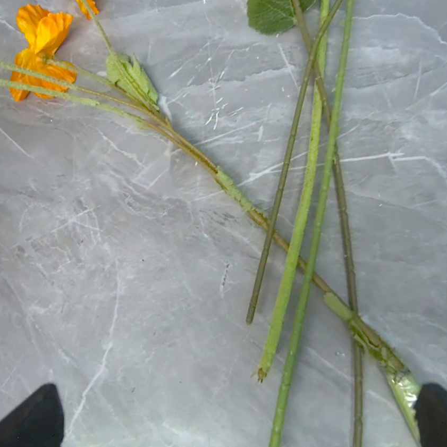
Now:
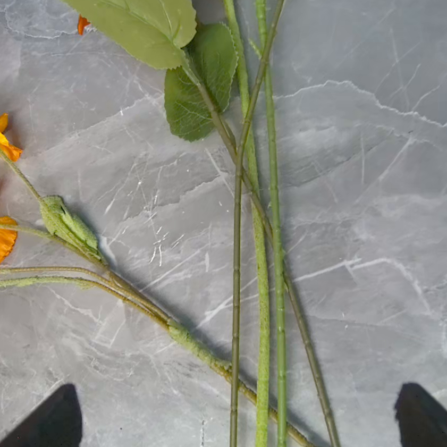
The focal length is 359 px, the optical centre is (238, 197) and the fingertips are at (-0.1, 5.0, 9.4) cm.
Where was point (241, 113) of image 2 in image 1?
[319, 20]
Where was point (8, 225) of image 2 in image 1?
[71, 67]
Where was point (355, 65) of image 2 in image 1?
[425, 7]
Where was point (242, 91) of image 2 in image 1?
[324, 2]
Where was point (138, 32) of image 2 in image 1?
out of view
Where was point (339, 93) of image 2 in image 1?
[407, 24]
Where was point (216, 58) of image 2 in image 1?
out of view
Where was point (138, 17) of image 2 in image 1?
out of view
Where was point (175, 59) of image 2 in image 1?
out of view
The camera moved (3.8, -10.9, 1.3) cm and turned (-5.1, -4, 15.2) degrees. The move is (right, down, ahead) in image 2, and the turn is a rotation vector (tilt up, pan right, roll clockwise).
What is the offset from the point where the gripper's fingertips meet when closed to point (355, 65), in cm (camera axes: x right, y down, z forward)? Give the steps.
Same point in image 1: (425, 7)
Lens distortion: small
Corrected for the turn = (425, 7) rotated by (5.1, 4, -15.2) degrees = (403, -95)
Disparity in y = -95 − 65 = -160 px
Pixels from centre = -95 − 197 = -292 px
Depth = (focal length × move down − pixels from centre × move ahead) ÷ disparity = (359 × (-10.9) − (-292) × 1.3) ÷ (-160) = (-3913.1 − (-379.6)) ÷ (-160) = -3533.5 ÷ (-160) = 22.1 cm
Right of the camera ≈ 7.3 cm
Down from the camera ≈ -7.6 cm
From the fingertips = (right, down, depth) − fingertips = (7.3, -7.6, 22.1) − (-0.1, 5.0, 9.4) = (7.4, -12.6, 12.7) cm
Between the fingers? no
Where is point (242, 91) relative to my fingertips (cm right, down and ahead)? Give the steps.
Same point in image 1: (324, 2)
Lens distortion: small
Corrected for the turn = (324, 2) rotated by (5.1, 4, -15.2) degrees = (293, -65)
Disparity in y = -65 − 91 = -156 px
Pixels from centre = -65 − 197 = -262 px
Depth = (focal length × move down − pixels from centre × move ahead) ÷ disparity = (359 × (-10.9) − (-262) × 1.3) ÷ (-156) = (-3913.1 − (-340.6)) ÷ (-156) = -3572.5 ÷ (-156) = 22.9 cm
Right of the camera ≈ 0.3 cm
Down from the camera ≈ -6.3 cm
From the fingertips = (right, down, depth) − fingertips = (0.3, -6.3, 22.9) − (-0.1, 5.0, 9.4) = (0.4, -11.3, 13.5) cm
Between the fingers? no
